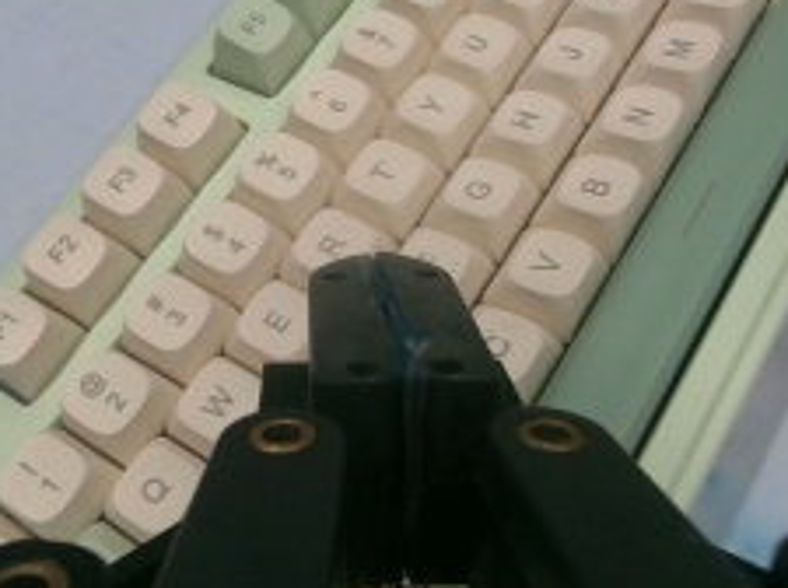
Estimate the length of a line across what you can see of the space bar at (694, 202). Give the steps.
Real size ≈ 1.7 cm
Opposite edges: (663, 186), (750, 233)
Size in the image = √((750 − 663)² + (233 − 186)²) = 99 px
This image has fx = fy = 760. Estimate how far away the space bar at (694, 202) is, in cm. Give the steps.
Depth = focal length × real size / size in the image = 760 × 1.7 / 99 = 13.1 cm
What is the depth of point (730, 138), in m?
0.14
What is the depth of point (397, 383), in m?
0.09
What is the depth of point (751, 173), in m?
0.14
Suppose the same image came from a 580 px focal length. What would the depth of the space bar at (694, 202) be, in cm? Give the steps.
Depth = focal length × real size / size in the image = 580 × 1.7 / 99 = 10.0 cm
